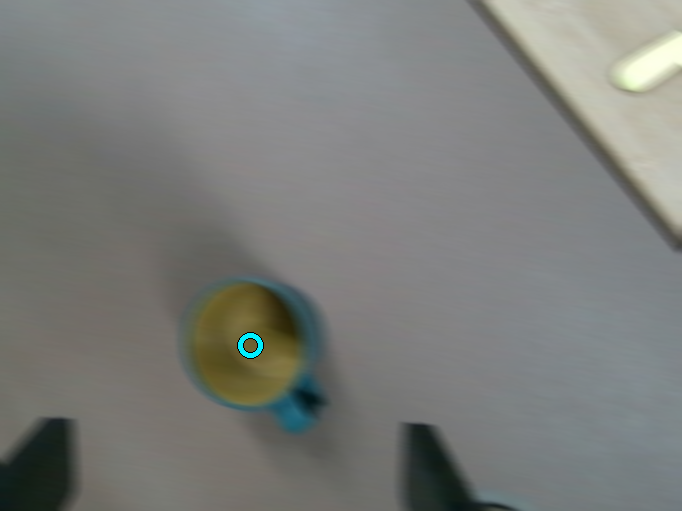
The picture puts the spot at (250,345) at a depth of 17.3 inches.
